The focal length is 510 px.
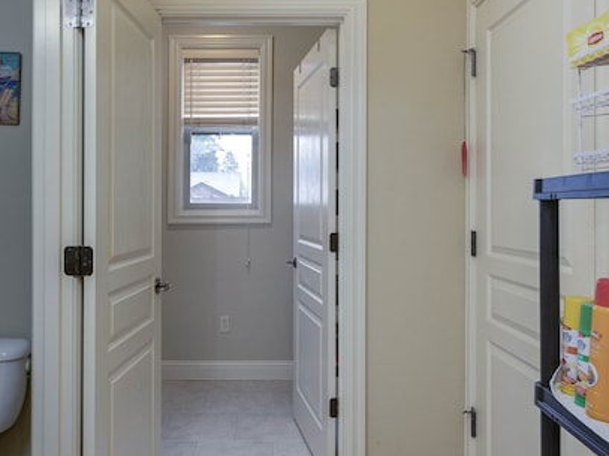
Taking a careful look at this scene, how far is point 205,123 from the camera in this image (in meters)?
3.65

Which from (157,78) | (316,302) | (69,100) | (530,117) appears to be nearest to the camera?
(69,100)

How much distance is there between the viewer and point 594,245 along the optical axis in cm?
139

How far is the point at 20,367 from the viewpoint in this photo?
6.37 ft

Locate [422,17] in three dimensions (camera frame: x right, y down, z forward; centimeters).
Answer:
(50, -90, 219)

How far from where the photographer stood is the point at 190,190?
3.68 m

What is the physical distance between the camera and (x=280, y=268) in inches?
146

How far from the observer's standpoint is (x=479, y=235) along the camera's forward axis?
2131 mm

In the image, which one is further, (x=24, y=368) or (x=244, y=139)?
(x=244, y=139)

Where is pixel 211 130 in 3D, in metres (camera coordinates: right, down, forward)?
(-0.68, -0.71, 3.67)

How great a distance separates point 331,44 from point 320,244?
92 cm

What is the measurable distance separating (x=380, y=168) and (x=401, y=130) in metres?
0.18

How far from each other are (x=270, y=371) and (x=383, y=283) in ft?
5.89

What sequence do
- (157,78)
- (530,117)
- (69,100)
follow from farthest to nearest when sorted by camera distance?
(157,78)
(530,117)
(69,100)

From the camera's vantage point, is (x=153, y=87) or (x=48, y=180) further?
(x=153, y=87)

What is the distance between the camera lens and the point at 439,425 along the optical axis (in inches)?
88.2

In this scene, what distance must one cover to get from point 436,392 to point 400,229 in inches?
27.5

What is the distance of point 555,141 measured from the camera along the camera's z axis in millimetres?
1569

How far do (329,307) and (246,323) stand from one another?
60.5 inches

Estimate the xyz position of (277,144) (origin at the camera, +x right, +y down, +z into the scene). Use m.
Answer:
(-0.20, -0.61, 3.68)

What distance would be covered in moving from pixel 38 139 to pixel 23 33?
0.85 m

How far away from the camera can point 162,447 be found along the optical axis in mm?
2668

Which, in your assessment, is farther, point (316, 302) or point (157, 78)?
point (316, 302)
